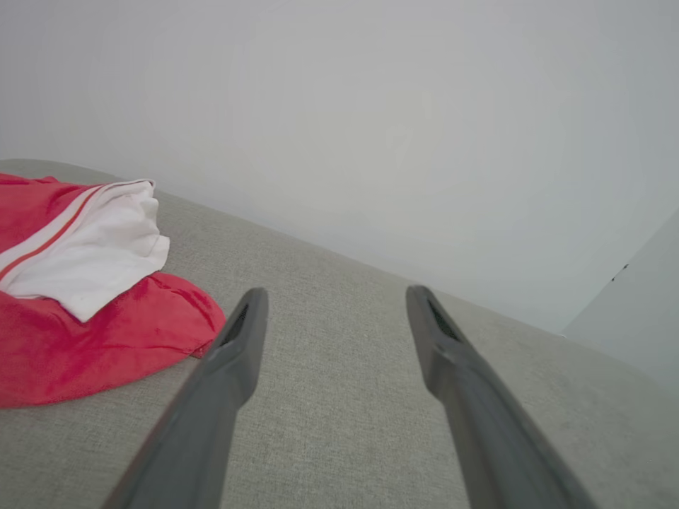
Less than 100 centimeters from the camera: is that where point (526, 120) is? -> Yes.
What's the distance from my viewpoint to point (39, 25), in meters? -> Approximately 0.417 meters.
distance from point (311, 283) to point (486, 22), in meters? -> Approximately 0.438 meters.
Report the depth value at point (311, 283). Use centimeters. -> Approximately 36.3 centimeters.
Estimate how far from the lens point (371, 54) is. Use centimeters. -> Approximately 47.5 centimeters.
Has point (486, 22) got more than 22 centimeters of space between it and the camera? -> Yes.
